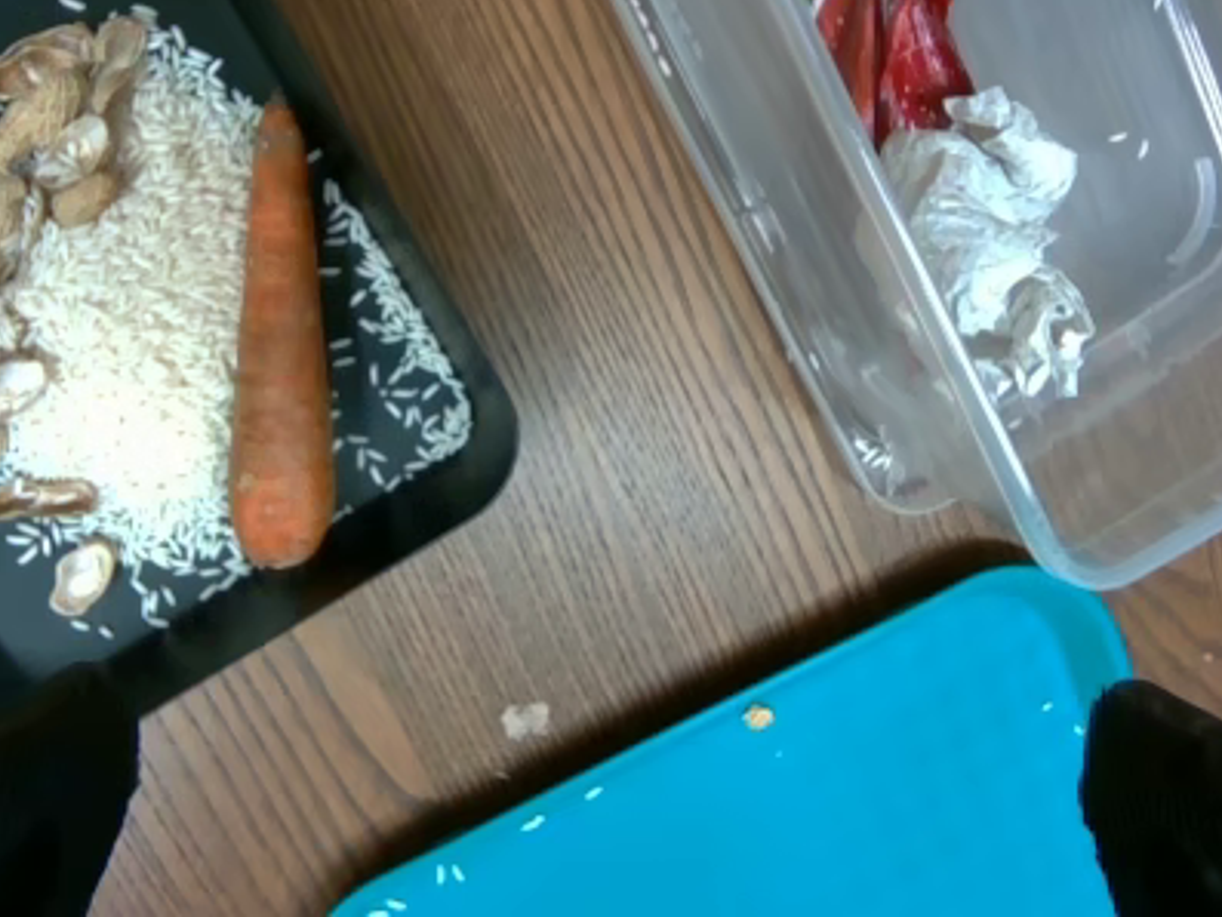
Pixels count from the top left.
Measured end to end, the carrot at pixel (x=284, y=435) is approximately 0.124 m.
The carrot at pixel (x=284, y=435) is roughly 0.021 m across.
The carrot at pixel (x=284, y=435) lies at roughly 0.264 m from the camera.
